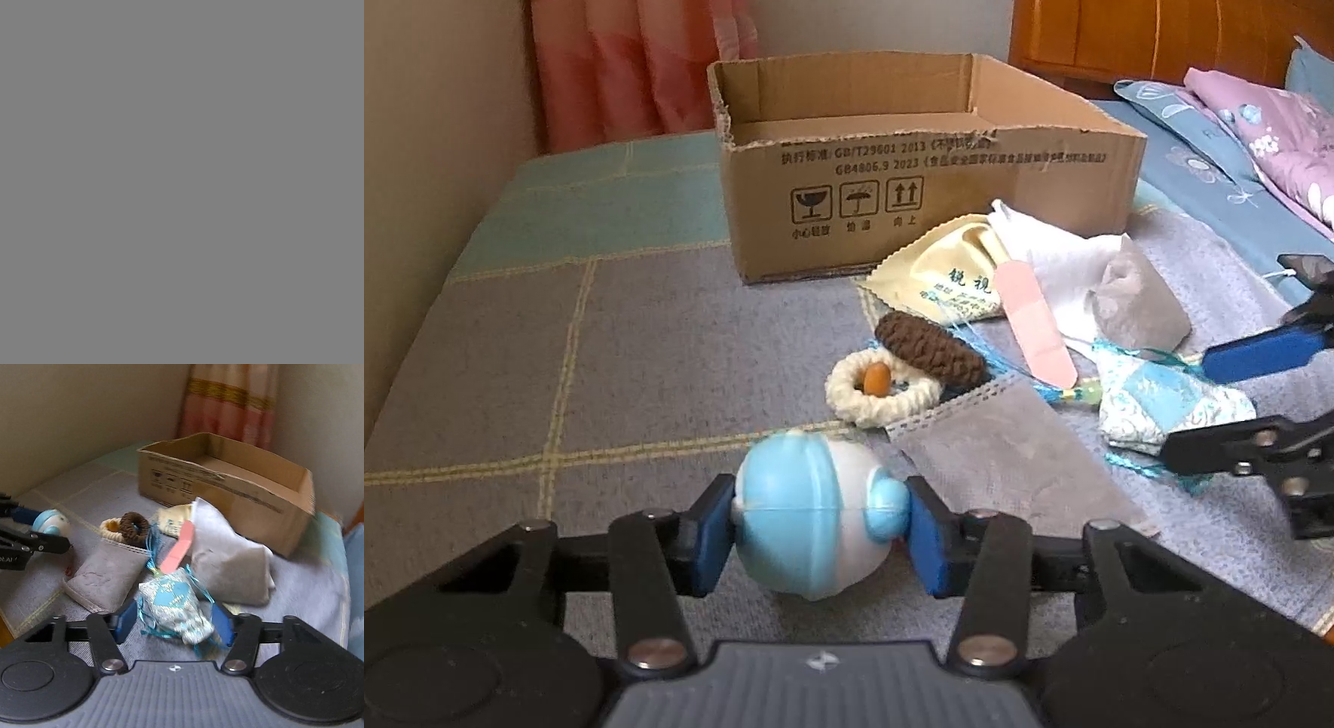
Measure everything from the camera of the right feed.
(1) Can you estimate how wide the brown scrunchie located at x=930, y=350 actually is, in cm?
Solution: 1.8 centimeters
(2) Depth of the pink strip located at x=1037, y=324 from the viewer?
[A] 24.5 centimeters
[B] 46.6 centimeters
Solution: [A] 24.5 centimeters
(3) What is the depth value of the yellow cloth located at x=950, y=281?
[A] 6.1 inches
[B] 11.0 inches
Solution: [B] 11.0 inches
